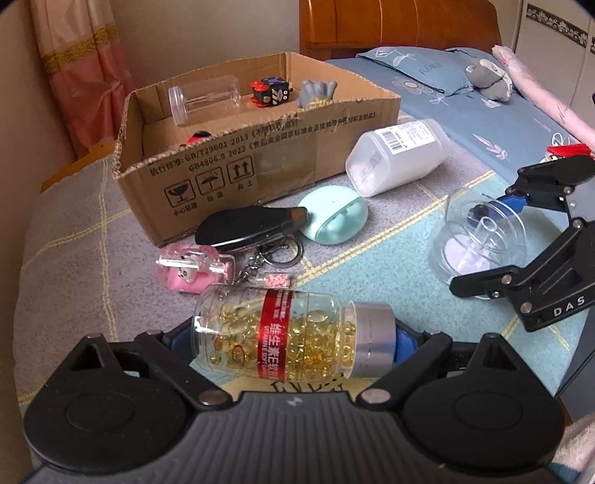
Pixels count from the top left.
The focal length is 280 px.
> To help a person at the camera spot the white bottle at pixel [391, 157], should I tell them it's left or right of the black key fob?
right
> If I push the white bottle at pixel [391, 157] from its left side, will it move away from the centre or toward the centre of the photo?
away from the centre
